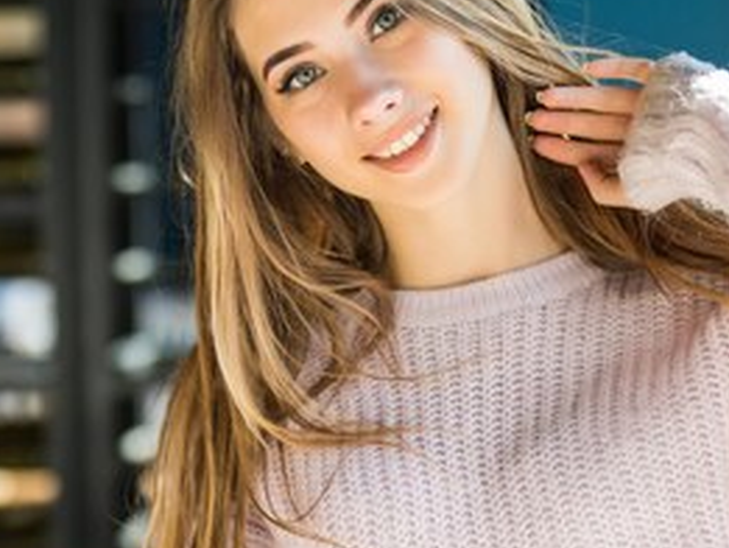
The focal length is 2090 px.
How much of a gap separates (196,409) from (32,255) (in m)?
2.45

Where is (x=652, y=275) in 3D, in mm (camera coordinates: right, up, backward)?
(210, -1, -1552)

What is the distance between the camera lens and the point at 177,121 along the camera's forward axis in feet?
5.60

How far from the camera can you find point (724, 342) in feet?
4.87

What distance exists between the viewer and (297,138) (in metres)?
1.46

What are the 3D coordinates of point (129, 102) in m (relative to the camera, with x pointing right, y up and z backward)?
(-0.43, 0.31, -3.81)

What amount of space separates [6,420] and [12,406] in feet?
7.58

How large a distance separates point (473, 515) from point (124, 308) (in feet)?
7.98

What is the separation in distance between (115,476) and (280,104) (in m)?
2.37

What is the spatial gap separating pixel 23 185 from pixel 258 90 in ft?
7.57

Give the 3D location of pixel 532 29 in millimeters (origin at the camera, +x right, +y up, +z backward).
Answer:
(120, 176, -1532)

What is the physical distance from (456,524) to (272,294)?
236mm

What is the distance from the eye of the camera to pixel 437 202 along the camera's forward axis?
4.92 feet

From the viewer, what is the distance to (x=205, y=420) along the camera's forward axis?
1.56 meters

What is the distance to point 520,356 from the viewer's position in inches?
60.5

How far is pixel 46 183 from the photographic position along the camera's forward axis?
3683mm

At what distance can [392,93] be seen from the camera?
1.42 meters

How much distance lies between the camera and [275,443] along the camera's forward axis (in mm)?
1528
